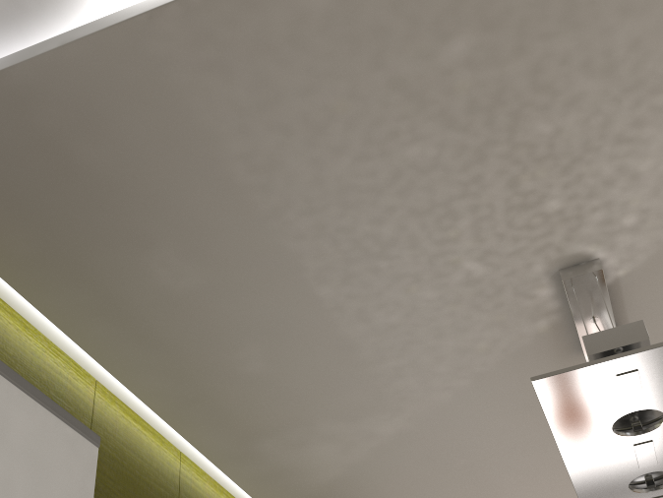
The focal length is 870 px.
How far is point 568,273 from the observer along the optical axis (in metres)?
2.37

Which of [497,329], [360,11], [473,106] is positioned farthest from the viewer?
[497,329]

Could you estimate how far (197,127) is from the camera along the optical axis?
6.29 feet

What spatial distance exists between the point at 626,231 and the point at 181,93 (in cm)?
121

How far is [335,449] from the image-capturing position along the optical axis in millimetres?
3052

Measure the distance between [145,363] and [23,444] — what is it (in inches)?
41.9

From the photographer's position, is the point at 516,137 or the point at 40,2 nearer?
the point at 40,2

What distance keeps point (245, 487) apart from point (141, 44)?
195 centimetres

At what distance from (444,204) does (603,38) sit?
1.80 ft

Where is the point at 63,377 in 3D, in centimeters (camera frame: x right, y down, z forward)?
(-77, 37, 252)

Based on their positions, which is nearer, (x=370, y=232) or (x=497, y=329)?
(x=370, y=232)

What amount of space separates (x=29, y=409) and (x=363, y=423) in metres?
1.55

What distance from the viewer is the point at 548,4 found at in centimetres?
175

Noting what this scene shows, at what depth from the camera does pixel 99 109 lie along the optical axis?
6.11 ft

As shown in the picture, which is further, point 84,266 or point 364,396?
point 364,396

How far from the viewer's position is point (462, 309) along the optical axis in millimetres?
2489

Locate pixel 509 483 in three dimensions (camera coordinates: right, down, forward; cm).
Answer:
(70, 92, 337)

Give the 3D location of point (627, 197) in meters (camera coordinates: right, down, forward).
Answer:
(0.74, -0.13, 2.18)

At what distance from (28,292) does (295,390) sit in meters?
0.88

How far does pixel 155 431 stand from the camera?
2.94m

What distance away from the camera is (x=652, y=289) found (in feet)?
8.15

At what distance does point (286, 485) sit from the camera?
10.6 ft

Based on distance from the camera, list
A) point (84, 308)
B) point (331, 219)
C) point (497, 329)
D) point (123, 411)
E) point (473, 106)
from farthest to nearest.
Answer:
point (123, 411) > point (497, 329) > point (84, 308) > point (331, 219) > point (473, 106)
